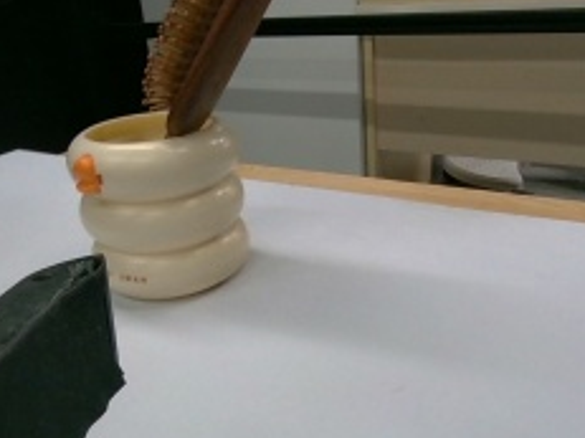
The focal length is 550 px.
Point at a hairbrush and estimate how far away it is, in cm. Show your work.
Location: (216, 24)
Opposite edges: (169, 5), (246, 44)
Size in the image = √((246 − 169)² + (44 − 5)²) = 86 px
True size ≈ 4.5 cm
Distance from the camera = focal length × true size / size in the image = 550 × 4.5 / 86 = 28.8 cm
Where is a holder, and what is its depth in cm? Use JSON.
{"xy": [158, 206], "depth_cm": 31.4}
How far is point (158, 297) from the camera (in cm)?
33.5
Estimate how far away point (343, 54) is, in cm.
150.5
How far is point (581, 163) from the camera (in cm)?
138.5
